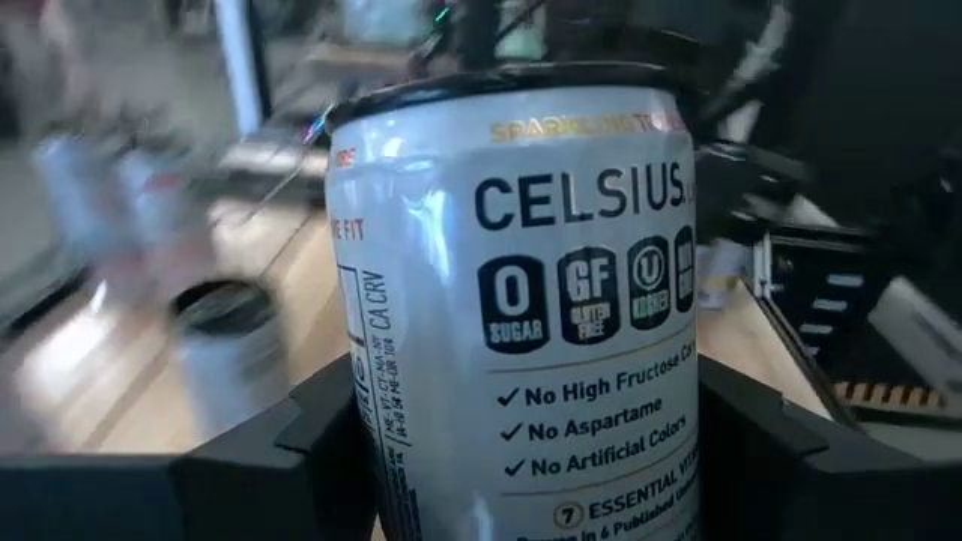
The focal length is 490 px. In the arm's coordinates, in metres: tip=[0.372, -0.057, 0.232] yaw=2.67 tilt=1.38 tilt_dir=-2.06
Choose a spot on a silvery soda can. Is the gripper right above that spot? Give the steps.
Silvery soda can: pixel (232, 352)
Where the gripper would land: below the picture
Offset right in the picture ~ -0.129 m
Offset up in the picture ~ 0.098 m
Picture right, in the arm's axes = (cos(yaw), sin(yaw)) = (cos(2.67), sin(2.67)) = (-0.891, 0.454)
Picture up, in the arm's axes = (-sin(yaw), cos(yaw)) = (-0.454, -0.891)
Move = offset right * picture right + offset up * picture up = -0.129 * (-0.891, 0.454) + 0.098 * (-0.454, -0.891) = (0.070, -0.146) m
New position = tip + move = (0.372, -0.057) + (0.070, -0.146) = (0.442, -0.203) m
Distance to move = sqrt(0.070**2 + (-0.146)**2) = 0.162 m
Lined up (within 0.02 m)? 0.162 >= 0.02, so no
